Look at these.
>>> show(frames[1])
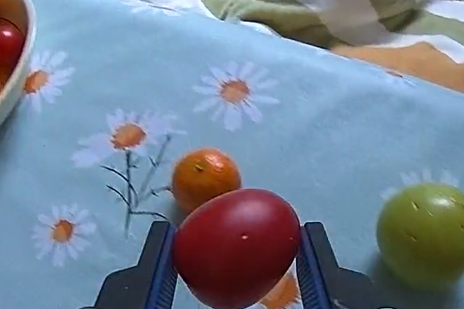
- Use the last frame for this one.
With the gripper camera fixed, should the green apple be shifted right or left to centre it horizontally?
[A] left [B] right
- [A] left
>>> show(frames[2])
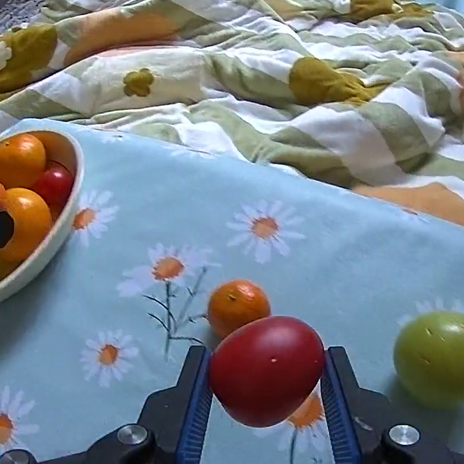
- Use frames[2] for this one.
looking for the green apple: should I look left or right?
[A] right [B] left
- [A] right
